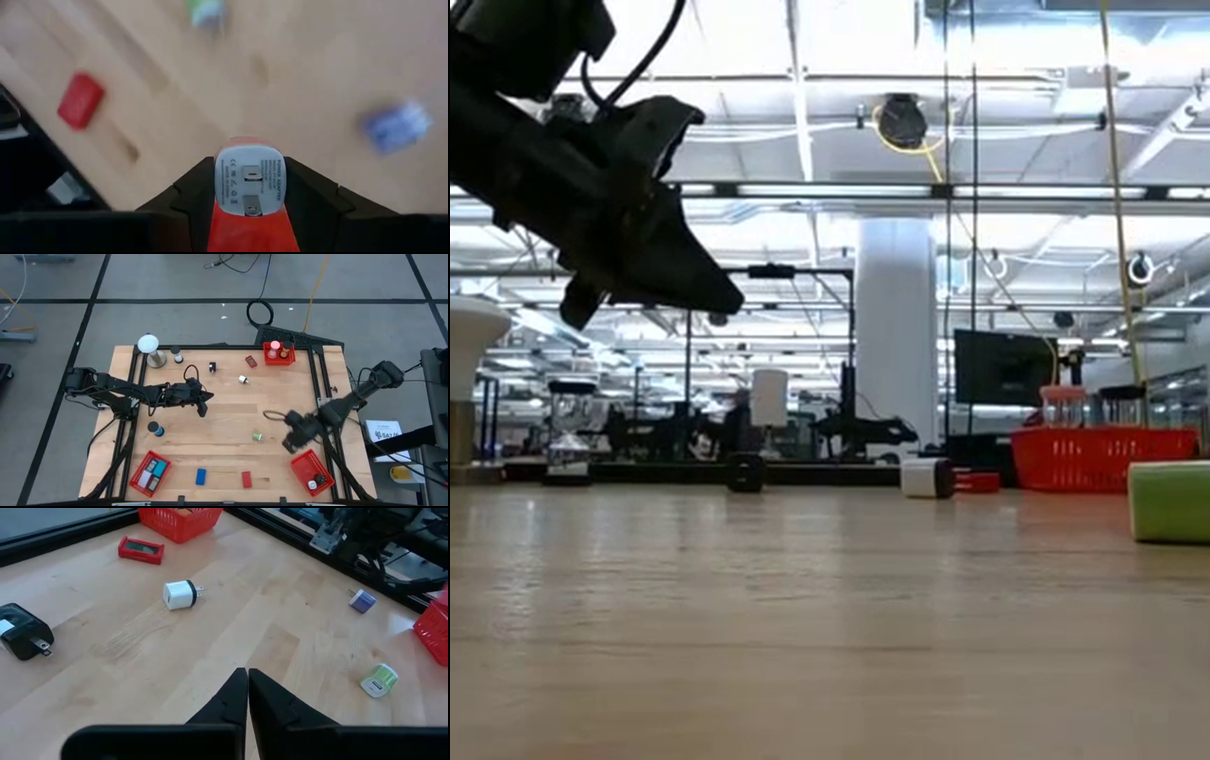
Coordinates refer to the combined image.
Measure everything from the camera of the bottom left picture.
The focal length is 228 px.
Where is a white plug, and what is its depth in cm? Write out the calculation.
Location: (179, 594)
Edges: (181, 581), (185, 607)
Size in pixels = sqrt((185 - 181)^2 + (607 - 581)^2) = 26 px
True size ≈ 3.3 cm
Distance = focal length * true size / size in pixels = 228 * 3.3 / 26 = 28.9 cm
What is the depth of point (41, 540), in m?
0.28
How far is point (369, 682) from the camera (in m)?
0.28
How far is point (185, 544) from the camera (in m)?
0.40
